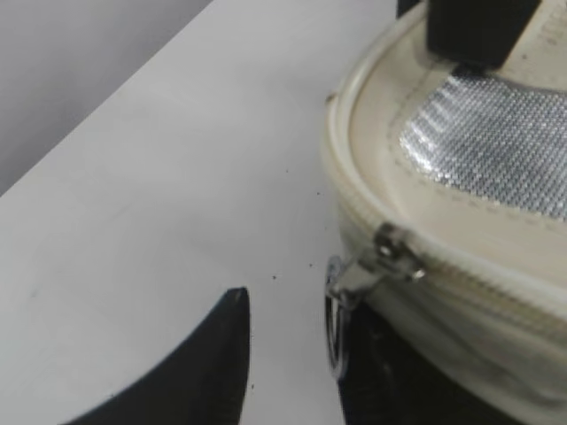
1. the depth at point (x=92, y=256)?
Around 25.6 centimeters
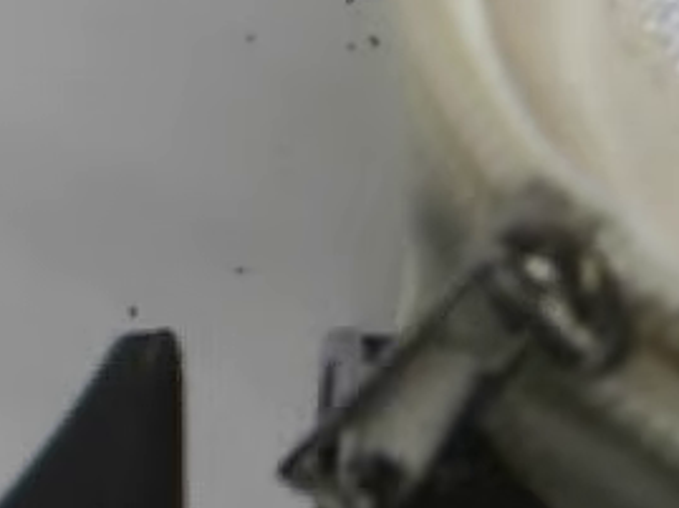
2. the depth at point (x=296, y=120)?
Around 23.0 centimeters
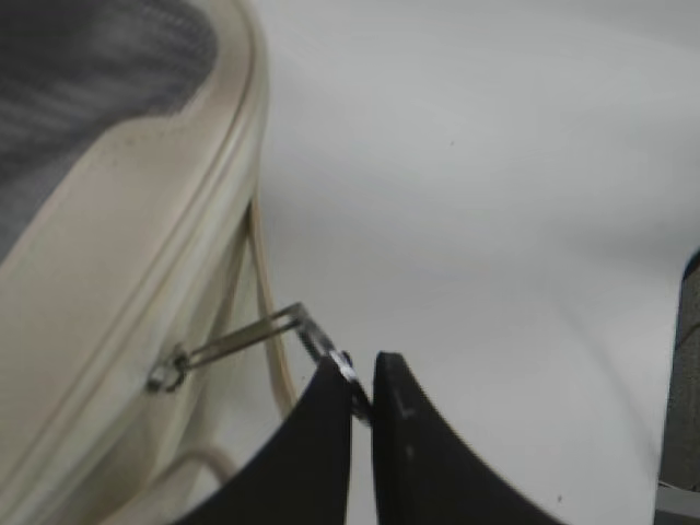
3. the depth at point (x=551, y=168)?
Around 28.8 centimeters
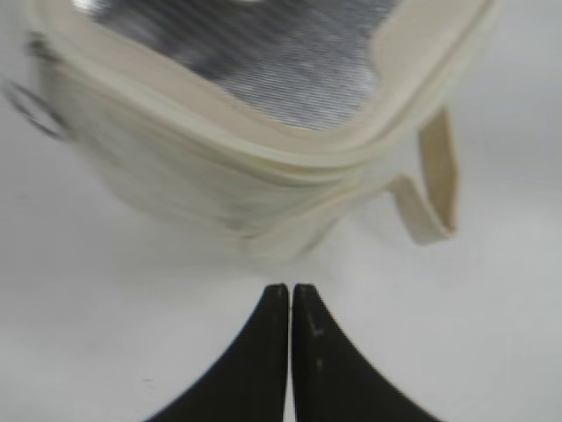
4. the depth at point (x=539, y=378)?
Around 23.5 centimeters
